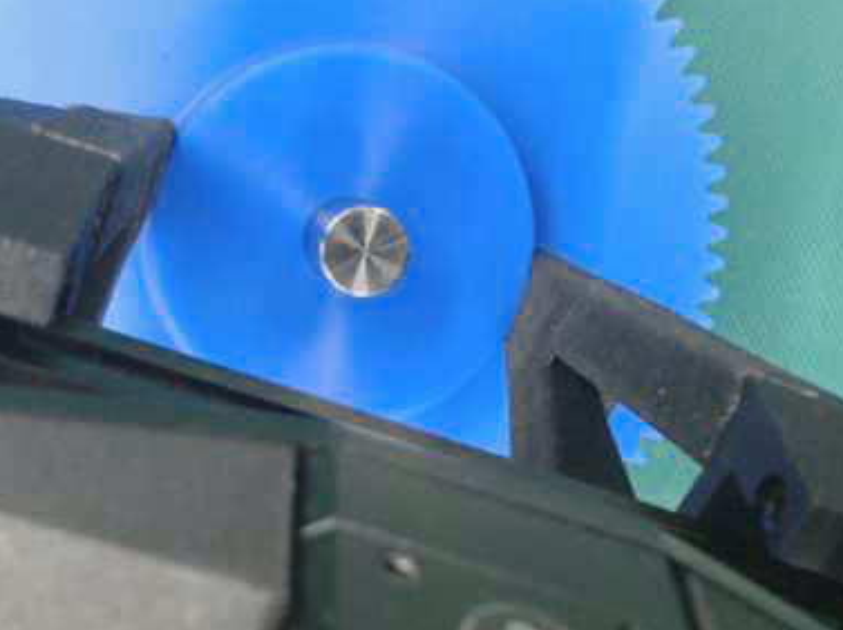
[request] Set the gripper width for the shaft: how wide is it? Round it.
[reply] roughly 1 cm
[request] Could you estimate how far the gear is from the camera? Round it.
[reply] roughly 17 cm
